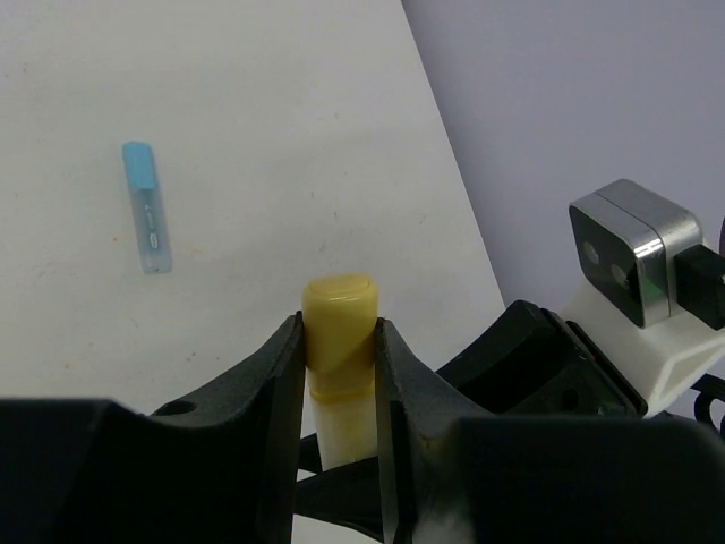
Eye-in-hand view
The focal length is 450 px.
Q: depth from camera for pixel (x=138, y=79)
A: Maybe 41.2 centimeters.
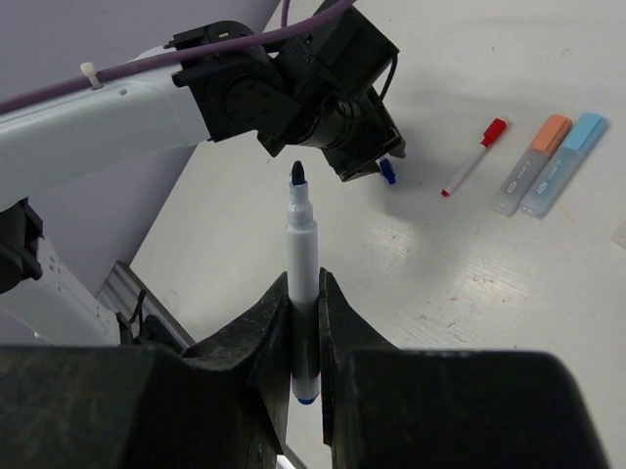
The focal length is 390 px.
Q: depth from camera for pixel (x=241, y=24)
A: Maybe 29.9 centimeters.
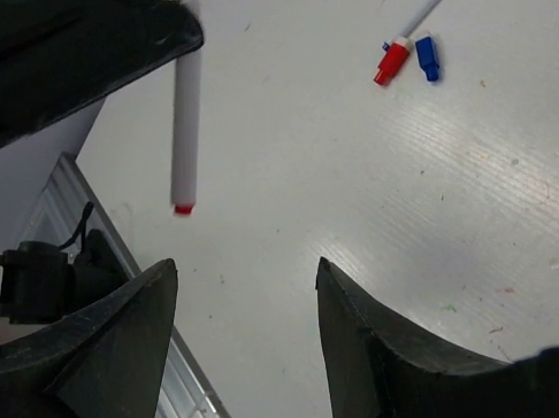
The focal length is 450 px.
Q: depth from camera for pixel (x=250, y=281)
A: Maybe 43.8 centimeters.
